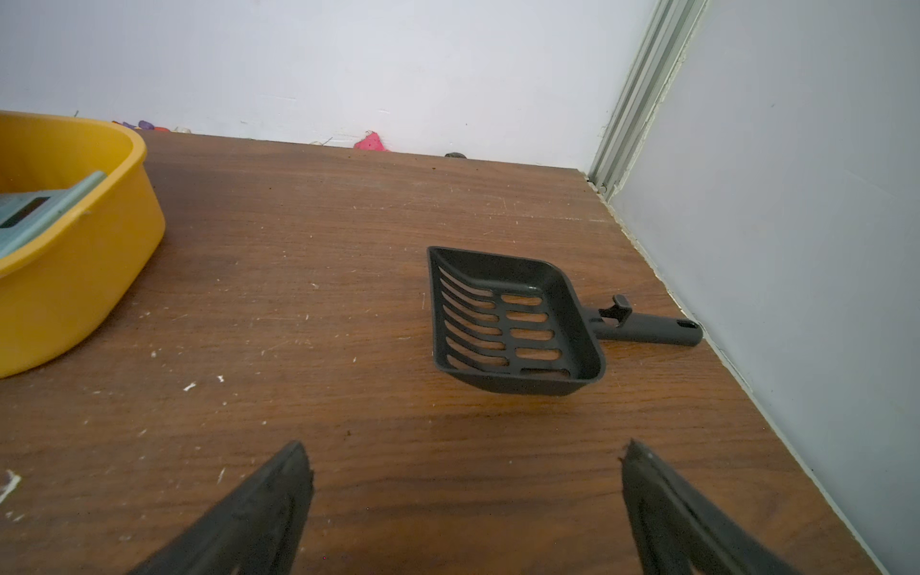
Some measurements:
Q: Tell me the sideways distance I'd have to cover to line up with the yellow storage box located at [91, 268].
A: Left: 20 cm
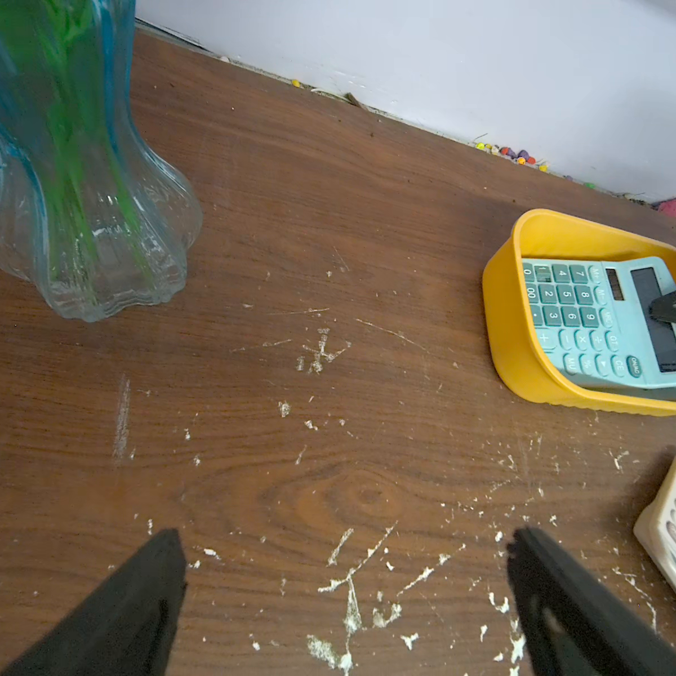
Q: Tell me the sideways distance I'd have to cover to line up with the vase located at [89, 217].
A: Left: 13 cm
